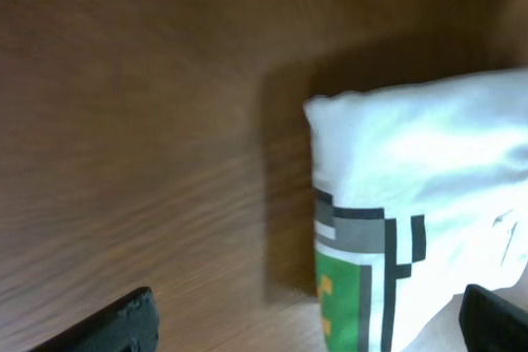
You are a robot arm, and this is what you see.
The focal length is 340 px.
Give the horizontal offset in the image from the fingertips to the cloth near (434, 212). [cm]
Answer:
right: 7.6 cm
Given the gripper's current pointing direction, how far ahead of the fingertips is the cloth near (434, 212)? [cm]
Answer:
11.0 cm
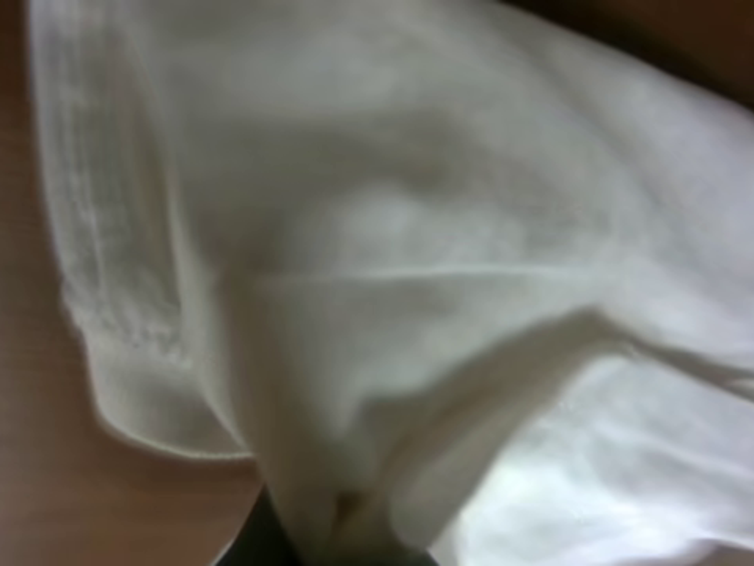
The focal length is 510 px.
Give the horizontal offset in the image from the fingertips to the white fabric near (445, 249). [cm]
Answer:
right: 2.8 cm
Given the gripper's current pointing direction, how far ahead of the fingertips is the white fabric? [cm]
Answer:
4.3 cm
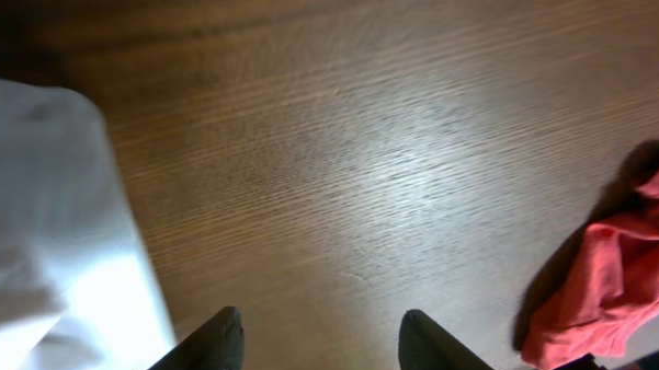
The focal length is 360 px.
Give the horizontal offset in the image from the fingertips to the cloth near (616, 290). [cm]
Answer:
right: 18.3 cm
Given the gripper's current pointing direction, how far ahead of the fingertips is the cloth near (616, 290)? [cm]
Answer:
10.4 cm
